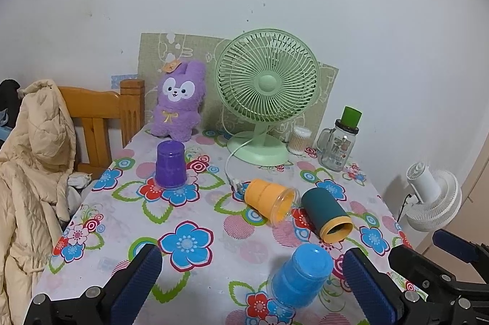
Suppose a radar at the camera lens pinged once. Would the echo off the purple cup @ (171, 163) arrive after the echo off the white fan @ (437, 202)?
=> no
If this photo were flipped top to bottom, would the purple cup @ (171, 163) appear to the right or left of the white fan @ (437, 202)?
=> left
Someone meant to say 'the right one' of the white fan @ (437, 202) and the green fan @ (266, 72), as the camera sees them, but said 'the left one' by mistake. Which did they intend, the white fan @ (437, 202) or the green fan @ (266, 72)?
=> the white fan
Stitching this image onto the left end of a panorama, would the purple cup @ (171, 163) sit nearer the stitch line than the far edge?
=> no
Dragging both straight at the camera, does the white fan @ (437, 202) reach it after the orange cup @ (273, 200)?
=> yes
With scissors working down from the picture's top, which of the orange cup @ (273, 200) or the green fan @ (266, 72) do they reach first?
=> the green fan
